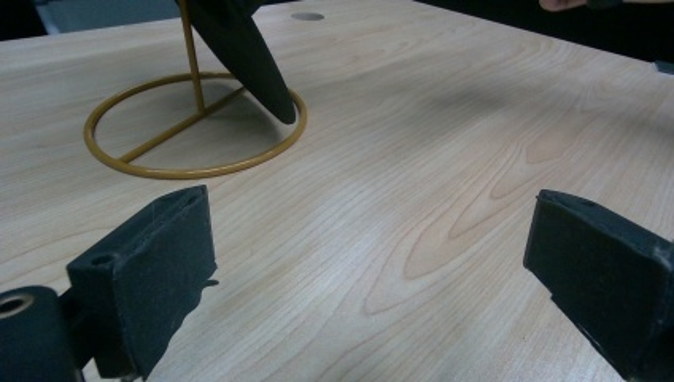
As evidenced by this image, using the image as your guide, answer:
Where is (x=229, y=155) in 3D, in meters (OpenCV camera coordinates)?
(-0.073, -0.024, 0.233)

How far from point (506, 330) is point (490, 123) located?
0.193 m

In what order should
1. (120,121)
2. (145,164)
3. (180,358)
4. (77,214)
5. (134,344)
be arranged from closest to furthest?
1. (134,344)
2. (180,358)
3. (77,214)
4. (145,164)
5. (120,121)

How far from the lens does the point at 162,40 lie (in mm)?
401

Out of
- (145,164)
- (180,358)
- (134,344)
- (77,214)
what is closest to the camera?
(134,344)

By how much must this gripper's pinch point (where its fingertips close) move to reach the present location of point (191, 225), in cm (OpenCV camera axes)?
(-4.4, 0.1, -3.2)

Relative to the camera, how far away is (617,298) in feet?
0.216

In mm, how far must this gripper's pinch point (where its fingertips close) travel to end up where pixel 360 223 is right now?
77

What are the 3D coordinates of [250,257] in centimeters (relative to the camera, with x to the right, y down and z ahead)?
(-4.2, 3.2, 16.8)

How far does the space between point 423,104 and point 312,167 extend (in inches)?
5.56

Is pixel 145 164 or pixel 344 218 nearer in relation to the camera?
pixel 344 218

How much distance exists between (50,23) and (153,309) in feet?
5.609

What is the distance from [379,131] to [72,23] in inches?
64.15

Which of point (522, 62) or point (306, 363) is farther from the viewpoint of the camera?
point (522, 62)

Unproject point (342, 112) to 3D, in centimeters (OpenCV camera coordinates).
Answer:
(0.4, -6.6, 28.9)

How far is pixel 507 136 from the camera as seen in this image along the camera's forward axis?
0.274m

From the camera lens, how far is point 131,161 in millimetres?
220

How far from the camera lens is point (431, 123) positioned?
284 mm

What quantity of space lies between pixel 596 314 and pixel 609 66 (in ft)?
1.618

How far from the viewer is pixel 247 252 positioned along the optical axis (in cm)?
17.0

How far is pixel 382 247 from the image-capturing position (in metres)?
0.178

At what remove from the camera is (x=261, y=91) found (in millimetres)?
221

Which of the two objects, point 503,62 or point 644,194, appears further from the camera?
point 503,62

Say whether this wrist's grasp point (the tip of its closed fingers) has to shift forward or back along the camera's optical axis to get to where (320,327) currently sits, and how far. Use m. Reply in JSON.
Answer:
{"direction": "forward", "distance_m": 0.029}

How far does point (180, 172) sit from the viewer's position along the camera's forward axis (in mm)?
208

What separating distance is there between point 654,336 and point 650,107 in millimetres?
389

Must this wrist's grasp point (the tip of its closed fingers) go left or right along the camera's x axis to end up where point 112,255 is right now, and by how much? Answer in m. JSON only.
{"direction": "left", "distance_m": 0.050}
